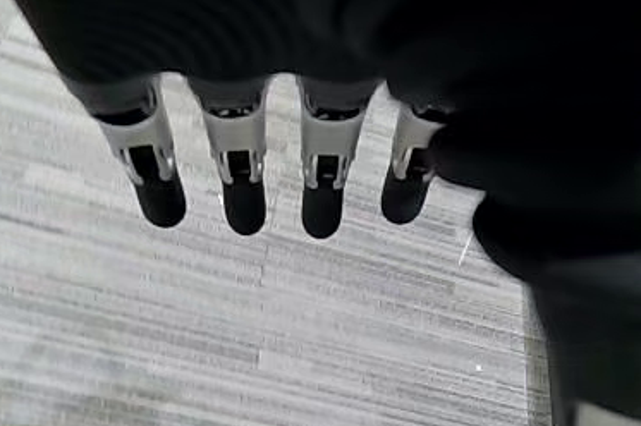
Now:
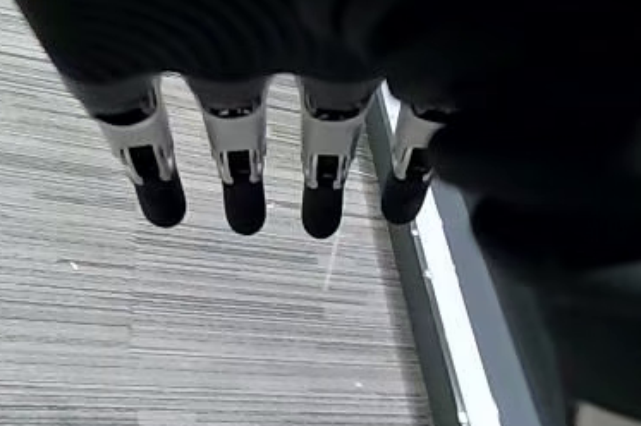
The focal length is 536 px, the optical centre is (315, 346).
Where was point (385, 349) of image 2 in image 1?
[513, 337]
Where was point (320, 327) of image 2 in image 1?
[447, 301]
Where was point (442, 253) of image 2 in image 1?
hidden
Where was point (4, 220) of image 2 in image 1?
hidden
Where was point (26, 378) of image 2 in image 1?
[168, 298]
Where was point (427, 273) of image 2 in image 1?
hidden
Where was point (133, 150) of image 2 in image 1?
on the gripper
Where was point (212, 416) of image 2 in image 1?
[329, 368]
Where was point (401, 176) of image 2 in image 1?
on the gripper
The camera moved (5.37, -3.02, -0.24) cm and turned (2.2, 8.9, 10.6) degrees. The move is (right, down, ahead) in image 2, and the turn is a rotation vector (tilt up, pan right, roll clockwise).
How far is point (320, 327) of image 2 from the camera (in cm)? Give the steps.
Match in image 1: (447, 301)
Lens distortion: small
With the camera's turn undone = (447, 301) rotated by (-2.2, -8.9, -10.6) degrees = (353, 307)
Parallax in x = 353 - 320 = 33 px
Pixels from centre = 353 - 315 = 38 px
Depth = (focal length * move right - pixels from centre * move ahead) / parallax = (536 * 5.37 - 38 * (-0.24)) / 33 = (2878.32 - (-9.12)) / 33 = 2887.44 / 33 = 87.5 cm
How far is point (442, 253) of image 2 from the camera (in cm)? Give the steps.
Match in image 1: hidden, so can't triangulate
Depth by eye: about 82.7 cm
